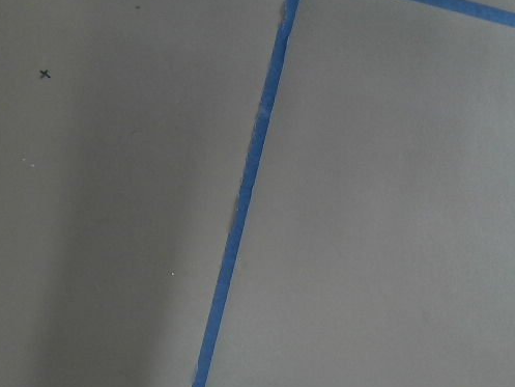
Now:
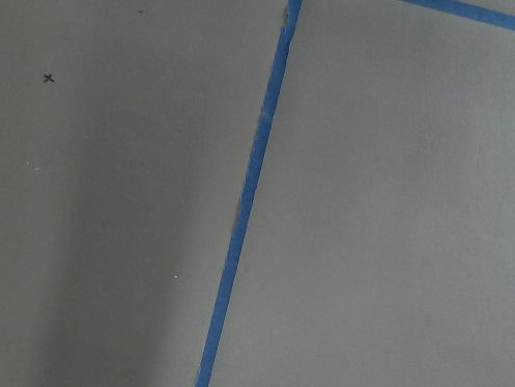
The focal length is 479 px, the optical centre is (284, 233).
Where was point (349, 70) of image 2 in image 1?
[347, 66]
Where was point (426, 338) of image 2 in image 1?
[424, 336]
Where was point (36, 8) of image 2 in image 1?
[32, 4]
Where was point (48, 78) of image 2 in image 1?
[44, 74]
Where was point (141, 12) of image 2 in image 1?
[138, 8]
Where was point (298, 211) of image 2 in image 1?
[296, 208]
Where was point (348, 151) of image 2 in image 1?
[346, 148]
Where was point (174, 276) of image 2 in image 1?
[171, 273]
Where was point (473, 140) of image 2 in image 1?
[471, 137]
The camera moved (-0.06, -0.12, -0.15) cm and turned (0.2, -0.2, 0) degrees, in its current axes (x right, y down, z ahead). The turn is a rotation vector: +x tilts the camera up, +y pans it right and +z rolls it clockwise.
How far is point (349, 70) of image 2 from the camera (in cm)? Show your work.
In image 1: (347, 66)
Lens distortion: small
Without the rotation = (347, 66) rotated by (-0.2, 0.2, 0) degrees = (349, 68)
Shift in y = 68 - 70 = -2 px, too small to triangulate
Depth by eye ≈ 36.2 cm
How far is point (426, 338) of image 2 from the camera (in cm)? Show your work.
In image 1: (424, 336)
Lens distortion: small
Without the rotation = (424, 336) rotated by (-0.2, 0.2, 0) degrees = (426, 338)
Shift in x = 426 - 426 = 0 px, too small to triangulate
Depth by eye ≈ 37.9 cm
